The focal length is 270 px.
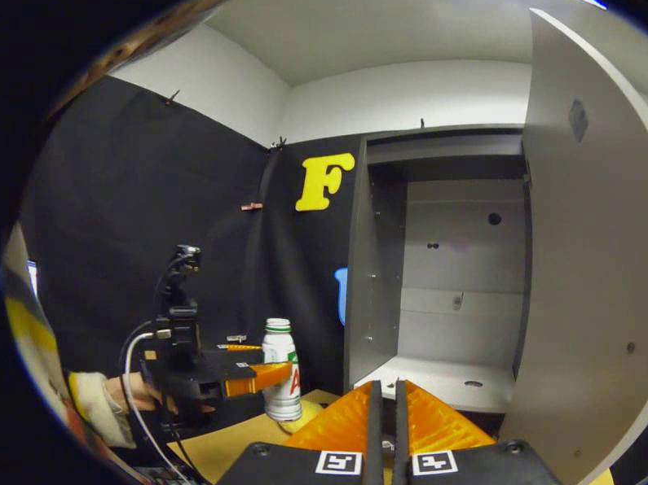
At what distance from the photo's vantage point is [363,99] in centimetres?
151.0

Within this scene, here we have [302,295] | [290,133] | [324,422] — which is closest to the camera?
[324,422]

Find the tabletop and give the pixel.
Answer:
(232, 445)

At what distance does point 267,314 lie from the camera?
45.75 inches

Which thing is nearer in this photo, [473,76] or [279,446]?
[279,446]

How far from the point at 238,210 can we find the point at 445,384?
119.0cm

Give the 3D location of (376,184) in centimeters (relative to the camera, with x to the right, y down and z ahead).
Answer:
(12.5, -16.5, 62.2)

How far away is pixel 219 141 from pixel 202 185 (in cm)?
31.1

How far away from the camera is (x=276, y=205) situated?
129.6 cm

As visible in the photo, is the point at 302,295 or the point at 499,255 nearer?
the point at 499,255

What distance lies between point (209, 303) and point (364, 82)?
1.85 metres

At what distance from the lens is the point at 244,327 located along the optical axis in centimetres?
115.4

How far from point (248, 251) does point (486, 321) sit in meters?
1.07

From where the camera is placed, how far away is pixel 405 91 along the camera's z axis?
1.38m

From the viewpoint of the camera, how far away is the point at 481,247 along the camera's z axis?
0.62m

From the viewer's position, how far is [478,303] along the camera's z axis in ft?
1.91

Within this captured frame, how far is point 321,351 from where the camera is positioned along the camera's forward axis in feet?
3.22

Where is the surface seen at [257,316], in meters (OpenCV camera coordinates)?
(-0.329, 0.380, 1.167)

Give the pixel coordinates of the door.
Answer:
[599, 275]
